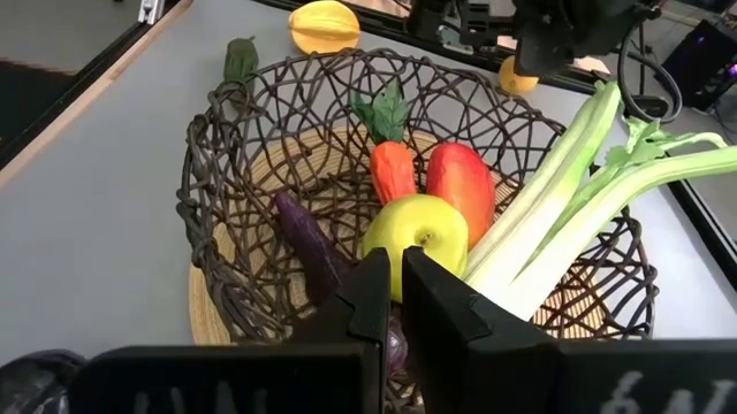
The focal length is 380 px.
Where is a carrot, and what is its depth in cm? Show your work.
Pixel: (392, 170)
Edges: (372, 175), (413, 170)
Apparent size = √((413 - 372)² + (175 - 170)²) = 41 px
Actual size ≈ 3.7 cm
Distance from the camera = focal length · actual size / apparent size = 380 · 3.7 / 41 = 34.3 cm
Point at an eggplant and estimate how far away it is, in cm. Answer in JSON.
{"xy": [308, 244], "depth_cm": 28.2}
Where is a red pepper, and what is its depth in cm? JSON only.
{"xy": [462, 189], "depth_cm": 30.8}
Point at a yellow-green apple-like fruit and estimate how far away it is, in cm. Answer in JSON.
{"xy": [416, 235], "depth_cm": 24.2}
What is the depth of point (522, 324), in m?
0.063
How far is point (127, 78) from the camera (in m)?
0.397
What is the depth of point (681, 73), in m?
2.843
